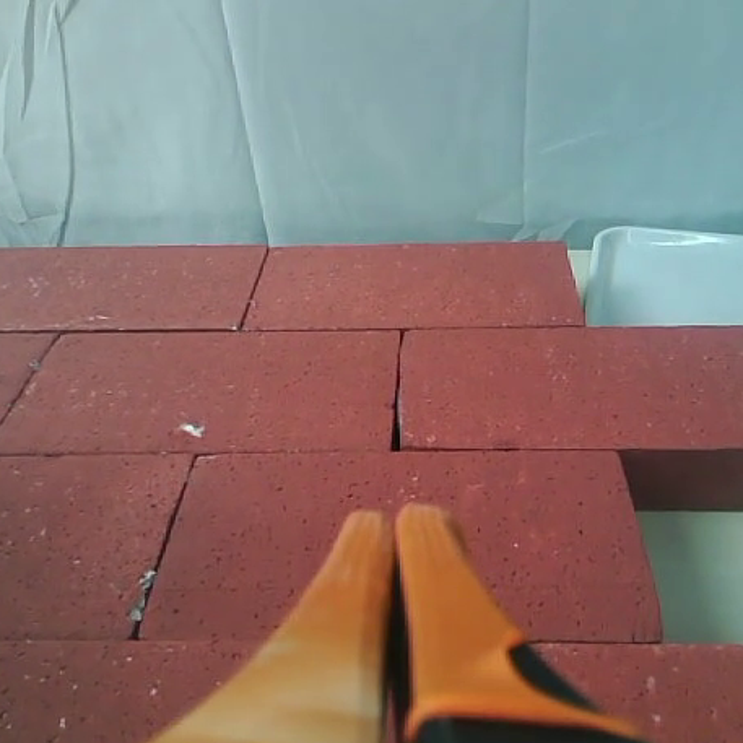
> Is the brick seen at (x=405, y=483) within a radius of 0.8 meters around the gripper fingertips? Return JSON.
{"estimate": true}
